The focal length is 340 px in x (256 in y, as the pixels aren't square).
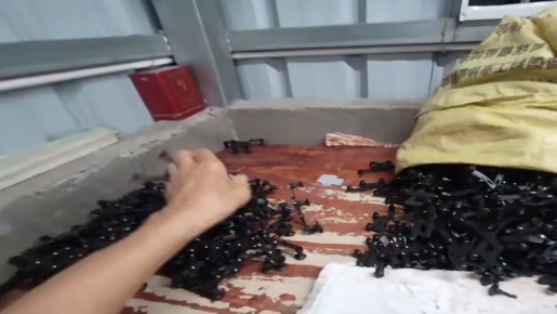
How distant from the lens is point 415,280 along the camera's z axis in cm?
32.3

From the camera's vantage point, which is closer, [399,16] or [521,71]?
[521,71]

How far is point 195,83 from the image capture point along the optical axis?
938mm

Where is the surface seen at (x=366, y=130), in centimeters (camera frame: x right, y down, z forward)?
(21.6, -8.1, 83.5)

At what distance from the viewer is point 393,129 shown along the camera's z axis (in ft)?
2.685

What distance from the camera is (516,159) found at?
16.16 inches

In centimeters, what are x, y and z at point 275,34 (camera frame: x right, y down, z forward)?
(0.5, -37.7, 95.1)

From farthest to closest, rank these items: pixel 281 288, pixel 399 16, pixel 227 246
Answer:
pixel 399 16
pixel 227 246
pixel 281 288

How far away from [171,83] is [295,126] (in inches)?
11.70

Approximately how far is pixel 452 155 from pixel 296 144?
0.467 m

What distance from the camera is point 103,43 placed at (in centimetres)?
81.5

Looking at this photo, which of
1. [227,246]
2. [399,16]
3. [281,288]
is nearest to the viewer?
[281,288]

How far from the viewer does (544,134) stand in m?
0.414

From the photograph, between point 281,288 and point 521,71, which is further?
point 521,71

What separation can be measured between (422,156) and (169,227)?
0.419 meters

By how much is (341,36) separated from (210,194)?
73.7cm

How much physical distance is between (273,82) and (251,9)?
0.683 feet

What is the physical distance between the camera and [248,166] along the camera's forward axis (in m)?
0.795

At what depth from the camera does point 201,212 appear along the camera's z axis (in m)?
0.302

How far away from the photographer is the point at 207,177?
34.1 centimetres

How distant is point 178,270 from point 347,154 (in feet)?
1.727

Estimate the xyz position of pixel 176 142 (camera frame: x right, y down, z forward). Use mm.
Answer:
(-205, -29, 773)
